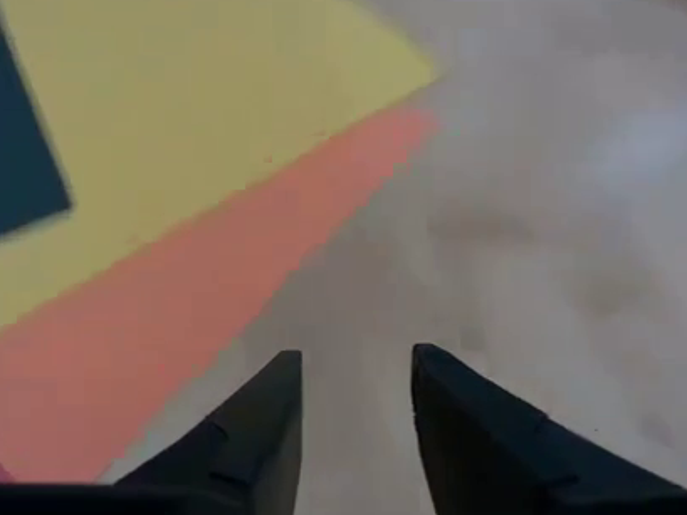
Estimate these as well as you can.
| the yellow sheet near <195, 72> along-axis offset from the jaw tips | 20.9 centimeters |
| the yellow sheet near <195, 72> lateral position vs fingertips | 6.6 centimeters left |
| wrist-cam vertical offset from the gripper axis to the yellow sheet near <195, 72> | 5.7 centimeters up |
